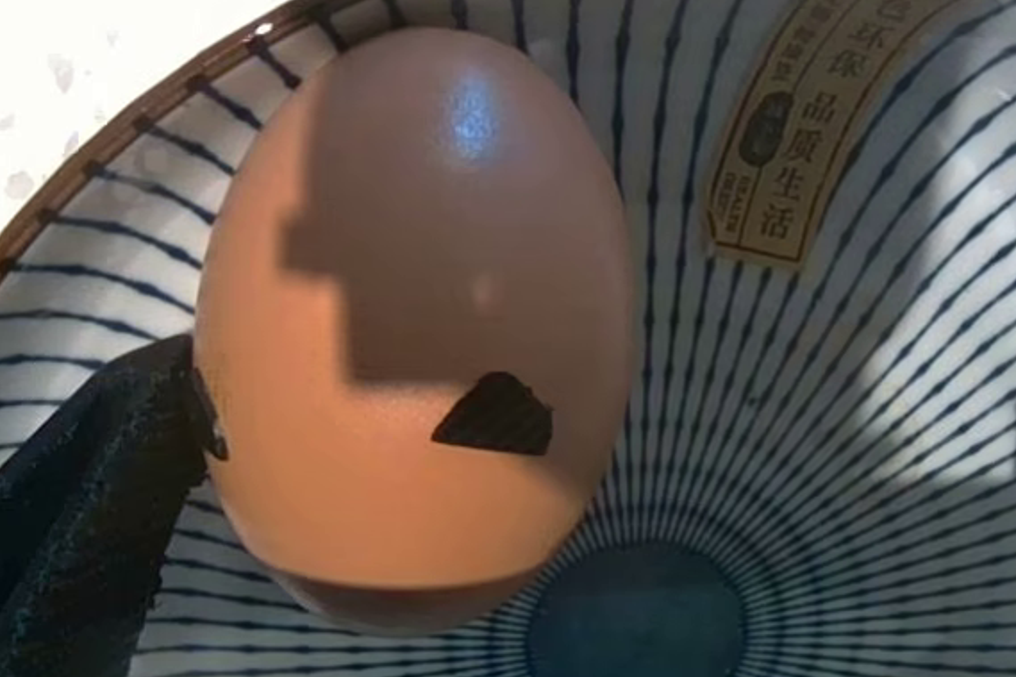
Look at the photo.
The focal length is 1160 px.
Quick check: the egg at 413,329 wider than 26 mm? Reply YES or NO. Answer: YES.
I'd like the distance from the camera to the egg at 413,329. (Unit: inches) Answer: 3.7 in.
